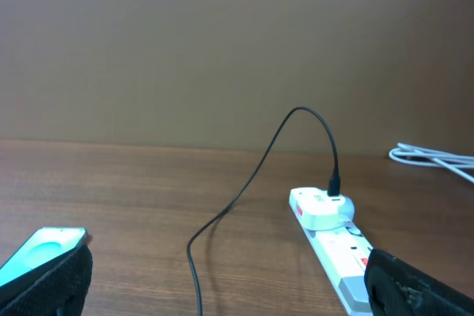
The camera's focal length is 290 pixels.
Operator: What lateral offset do the fingertips have to make up to be aligned with the phone? Tell me briefly.
Robot: Looks like 222 mm to the left.
Operator: The phone — how far ahead of the fingertips along the approach axis? Answer in a sentence.
Robot: The phone is 206 mm ahead.
